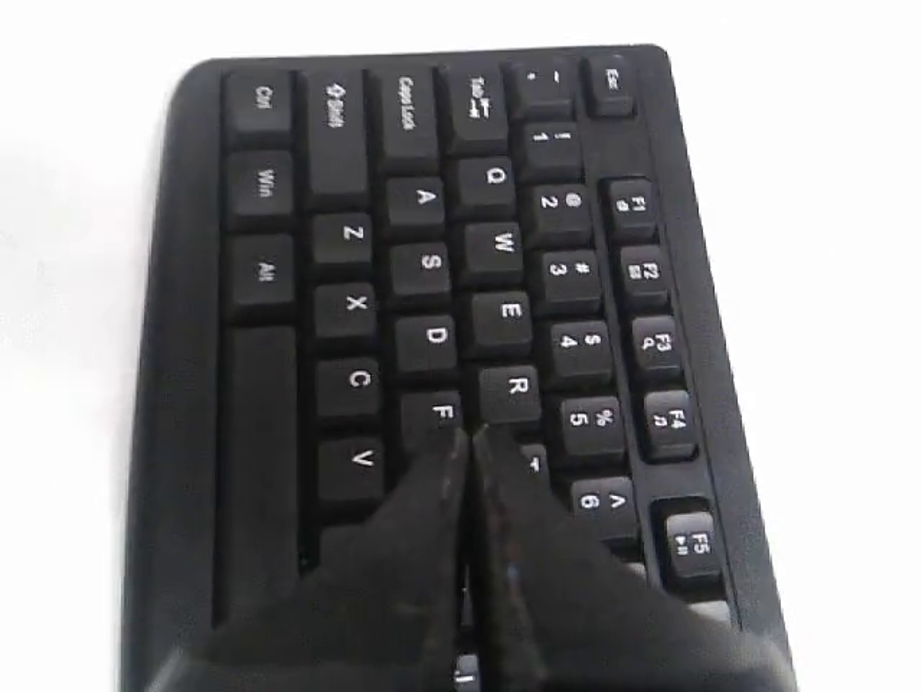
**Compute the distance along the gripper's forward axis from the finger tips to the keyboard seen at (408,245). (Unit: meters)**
0.071

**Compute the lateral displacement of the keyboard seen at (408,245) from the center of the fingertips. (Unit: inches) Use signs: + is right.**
-0.5

